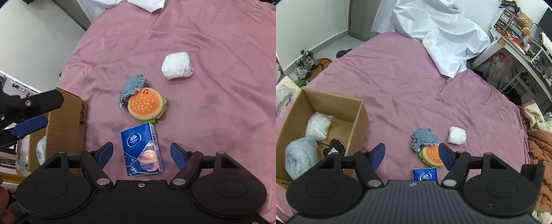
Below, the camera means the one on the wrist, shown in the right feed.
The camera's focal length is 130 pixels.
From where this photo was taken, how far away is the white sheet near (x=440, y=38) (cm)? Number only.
55.4
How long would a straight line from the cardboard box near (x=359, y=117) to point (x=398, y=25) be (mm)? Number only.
545
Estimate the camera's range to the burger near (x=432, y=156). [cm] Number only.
25.5
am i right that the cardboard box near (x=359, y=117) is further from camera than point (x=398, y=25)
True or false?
False
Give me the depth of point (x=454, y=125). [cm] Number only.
34.1
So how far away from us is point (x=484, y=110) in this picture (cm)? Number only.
40.9
